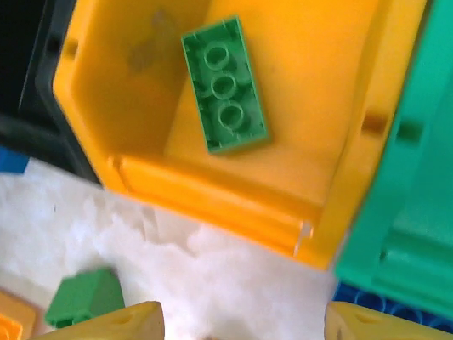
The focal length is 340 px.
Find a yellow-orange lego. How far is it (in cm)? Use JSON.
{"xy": [1, 318], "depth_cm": 20.8}
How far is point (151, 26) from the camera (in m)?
0.154
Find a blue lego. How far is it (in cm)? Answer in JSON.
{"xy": [350, 294], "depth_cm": 16.0}
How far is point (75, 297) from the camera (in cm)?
19.1
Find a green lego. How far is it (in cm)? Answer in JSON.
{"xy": [214, 48], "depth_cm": 17.1}
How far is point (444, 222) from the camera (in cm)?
16.2
